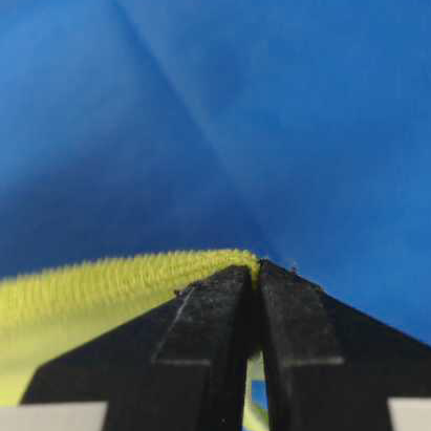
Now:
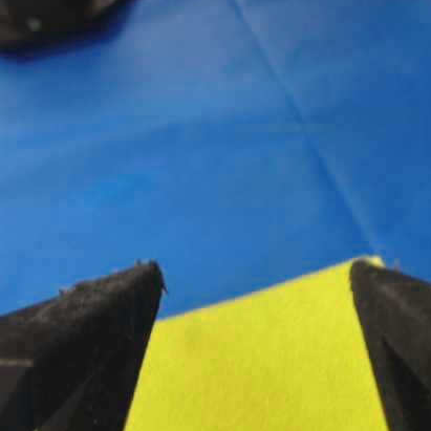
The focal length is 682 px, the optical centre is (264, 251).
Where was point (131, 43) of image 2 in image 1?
out of view
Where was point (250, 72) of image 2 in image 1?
out of view
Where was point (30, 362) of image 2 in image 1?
on the gripper
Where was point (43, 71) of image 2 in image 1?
out of view
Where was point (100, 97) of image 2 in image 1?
out of view
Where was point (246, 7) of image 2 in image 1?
out of view
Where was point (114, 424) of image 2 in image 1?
on the gripper
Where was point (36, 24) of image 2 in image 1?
out of view
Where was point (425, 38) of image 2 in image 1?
out of view
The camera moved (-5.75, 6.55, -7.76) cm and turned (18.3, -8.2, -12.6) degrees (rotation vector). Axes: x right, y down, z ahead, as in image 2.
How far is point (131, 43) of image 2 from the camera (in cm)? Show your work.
In image 1: out of view, so can't triangulate
Estimated depth ≈ 63.9 cm
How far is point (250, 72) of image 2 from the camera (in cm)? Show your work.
In image 1: out of view, so can't triangulate
Estimated depth ≈ 59.3 cm
